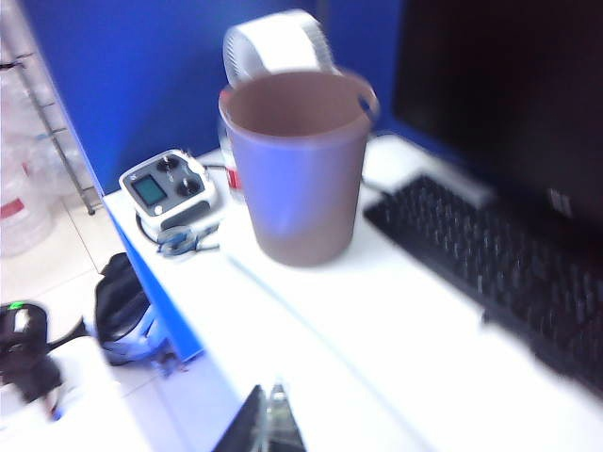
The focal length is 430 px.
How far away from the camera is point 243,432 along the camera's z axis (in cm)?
8.0

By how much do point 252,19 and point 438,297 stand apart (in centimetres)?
67.5

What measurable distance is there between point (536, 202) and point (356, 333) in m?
0.38

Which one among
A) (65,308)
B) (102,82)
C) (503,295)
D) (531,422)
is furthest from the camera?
(65,308)

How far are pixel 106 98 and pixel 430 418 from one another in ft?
2.49

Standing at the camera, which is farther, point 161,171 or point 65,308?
point 65,308

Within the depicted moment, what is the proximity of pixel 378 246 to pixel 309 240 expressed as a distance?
145mm

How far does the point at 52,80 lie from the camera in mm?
735

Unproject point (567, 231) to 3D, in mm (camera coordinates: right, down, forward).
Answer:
(383, 10, 633)

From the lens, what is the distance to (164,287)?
28.63 inches

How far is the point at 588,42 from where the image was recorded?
446 mm

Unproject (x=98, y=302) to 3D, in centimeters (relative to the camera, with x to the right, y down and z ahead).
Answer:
(-68.9, 25.9, 142.4)

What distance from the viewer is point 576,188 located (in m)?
0.55

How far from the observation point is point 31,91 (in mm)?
1807

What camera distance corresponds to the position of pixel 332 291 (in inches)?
25.55

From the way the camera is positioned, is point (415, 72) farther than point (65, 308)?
No

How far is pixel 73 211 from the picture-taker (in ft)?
7.32

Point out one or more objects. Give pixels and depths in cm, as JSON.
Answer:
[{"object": "can", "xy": [296, 166], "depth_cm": 51.2}]
